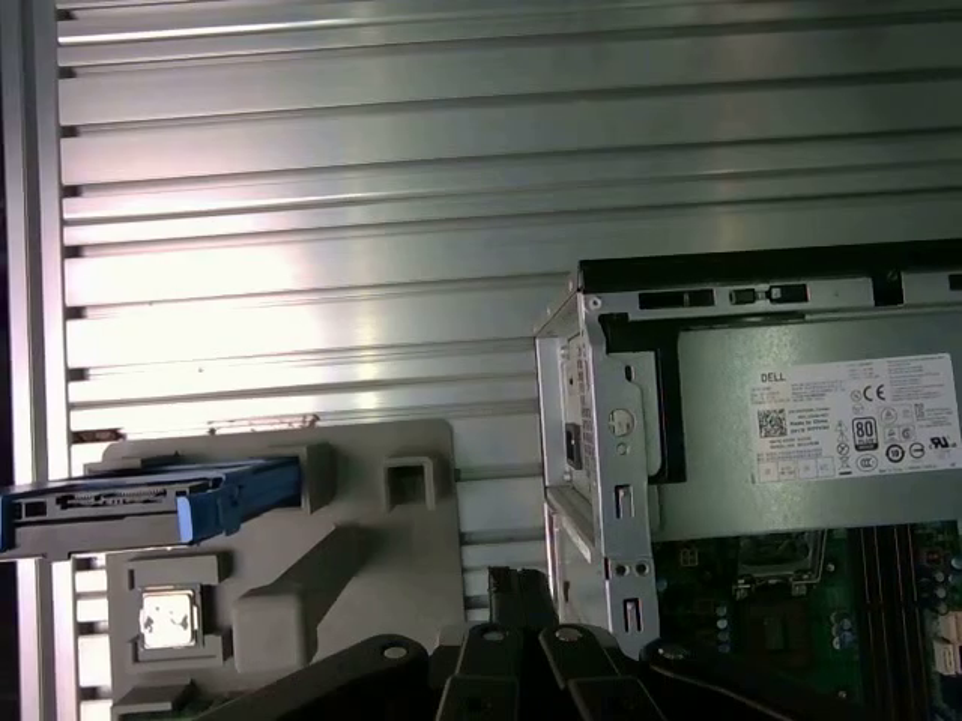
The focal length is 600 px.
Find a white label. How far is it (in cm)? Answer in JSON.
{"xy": [880, 416], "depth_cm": 21.7}
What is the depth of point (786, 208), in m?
0.383
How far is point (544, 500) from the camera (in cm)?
37.1
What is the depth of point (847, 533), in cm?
35.1
